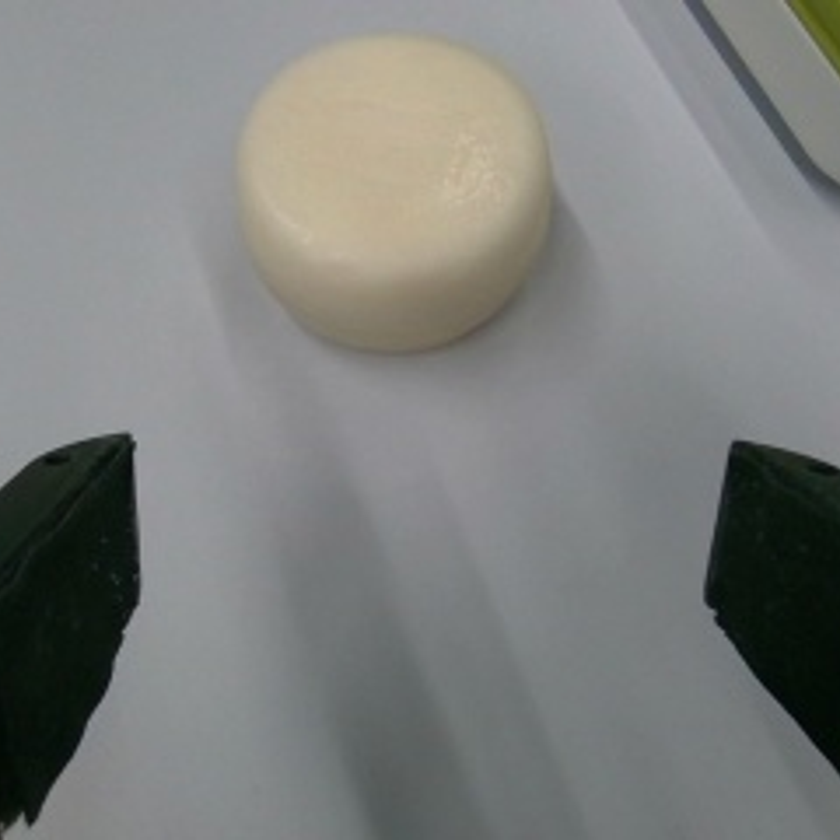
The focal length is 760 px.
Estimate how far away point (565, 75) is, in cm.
19.4
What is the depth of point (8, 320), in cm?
17.9
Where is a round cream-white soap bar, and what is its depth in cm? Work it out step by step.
Pixel: (393, 162)
Edge pixels: (239, 192), (551, 192)
Span in the image = 551 - 239 = 312 px
Physical span: about 6.0 cm
Depth = focal length * physical span / span in the image = 760 * 6.0 / 312 = 14.6 cm
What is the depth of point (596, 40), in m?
0.198
